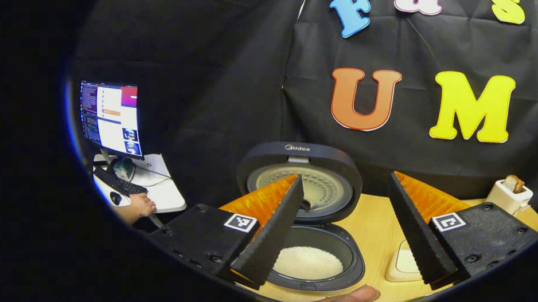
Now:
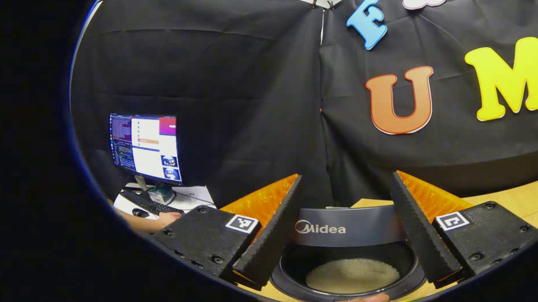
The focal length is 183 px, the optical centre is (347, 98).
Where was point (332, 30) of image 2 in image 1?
[313, 7]
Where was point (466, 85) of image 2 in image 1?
[428, 101]
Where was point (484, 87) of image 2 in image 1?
[444, 108]
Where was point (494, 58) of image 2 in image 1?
[463, 84]
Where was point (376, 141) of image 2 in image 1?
[331, 130]
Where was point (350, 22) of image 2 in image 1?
[333, 4]
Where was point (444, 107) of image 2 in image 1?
[402, 115]
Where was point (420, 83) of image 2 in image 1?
[385, 87]
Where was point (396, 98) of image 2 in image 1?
[359, 94]
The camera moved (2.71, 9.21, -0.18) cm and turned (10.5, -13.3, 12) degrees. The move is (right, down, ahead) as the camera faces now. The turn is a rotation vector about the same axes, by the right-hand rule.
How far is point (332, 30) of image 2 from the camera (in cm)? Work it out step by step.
In image 1: (313, 7)
Lens distortion: too large to triangulate
Depth ≈ 104.6 cm
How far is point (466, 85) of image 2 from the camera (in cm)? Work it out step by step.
In image 1: (428, 101)
Lens distortion: too large to triangulate
Depth ≈ 55.0 cm
